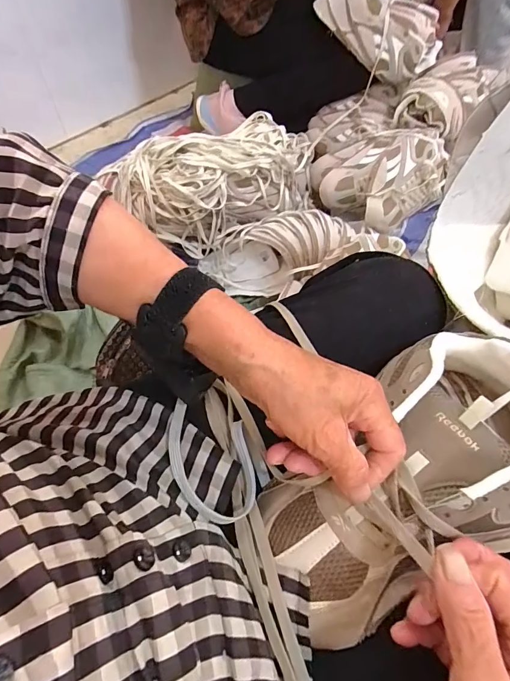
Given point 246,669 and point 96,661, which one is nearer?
point 96,661

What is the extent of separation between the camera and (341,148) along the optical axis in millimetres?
954

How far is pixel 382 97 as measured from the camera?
0.949 meters

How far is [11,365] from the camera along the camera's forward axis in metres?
0.780

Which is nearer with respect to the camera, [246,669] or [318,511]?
[246,669]

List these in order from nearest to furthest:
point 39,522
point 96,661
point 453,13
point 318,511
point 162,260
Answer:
1. point 96,661
2. point 39,522
3. point 162,260
4. point 318,511
5. point 453,13

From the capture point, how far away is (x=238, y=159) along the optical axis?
2.379 feet

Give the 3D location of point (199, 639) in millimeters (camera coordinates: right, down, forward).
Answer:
(-30, 158, 208)

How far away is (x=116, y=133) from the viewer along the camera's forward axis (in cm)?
136.3

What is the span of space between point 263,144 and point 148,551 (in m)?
0.755

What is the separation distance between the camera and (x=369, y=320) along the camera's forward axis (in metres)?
0.339

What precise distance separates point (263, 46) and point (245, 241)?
576 millimetres

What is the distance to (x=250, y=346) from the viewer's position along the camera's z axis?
21.7 centimetres

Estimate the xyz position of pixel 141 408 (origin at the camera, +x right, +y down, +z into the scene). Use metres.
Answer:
(-0.094, 0.055, 0.314)

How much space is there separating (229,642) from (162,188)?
2.316 feet

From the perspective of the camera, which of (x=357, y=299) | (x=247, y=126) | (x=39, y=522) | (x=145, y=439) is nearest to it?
(x=39, y=522)

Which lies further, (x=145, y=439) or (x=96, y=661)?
(x=145, y=439)

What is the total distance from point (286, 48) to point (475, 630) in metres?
1.225

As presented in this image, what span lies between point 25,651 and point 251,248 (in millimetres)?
770

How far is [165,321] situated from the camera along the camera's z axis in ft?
0.746

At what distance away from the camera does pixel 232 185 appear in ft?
2.515

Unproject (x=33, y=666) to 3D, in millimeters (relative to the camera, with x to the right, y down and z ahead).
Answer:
(-74, 109, 131)

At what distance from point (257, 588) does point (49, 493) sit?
0.146 m
